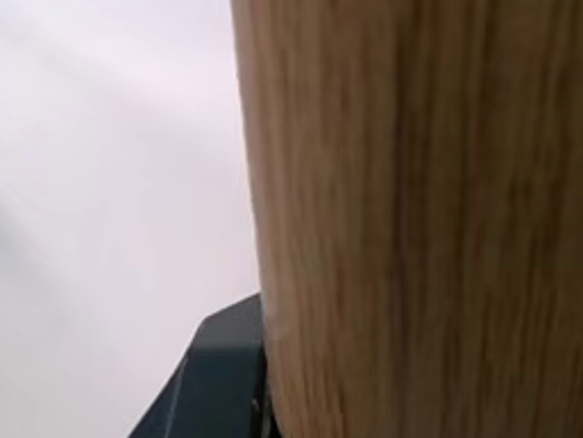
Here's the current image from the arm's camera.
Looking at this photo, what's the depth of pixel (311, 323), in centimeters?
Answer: 5.7cm
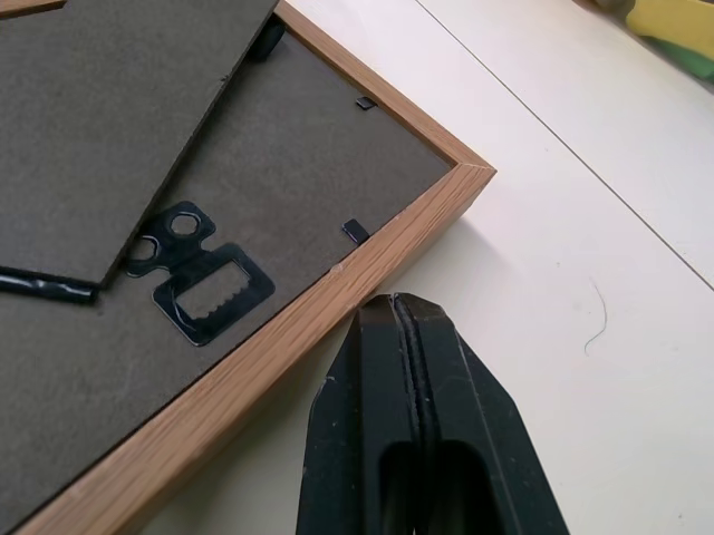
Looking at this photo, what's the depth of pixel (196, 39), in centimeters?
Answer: 13.2cm
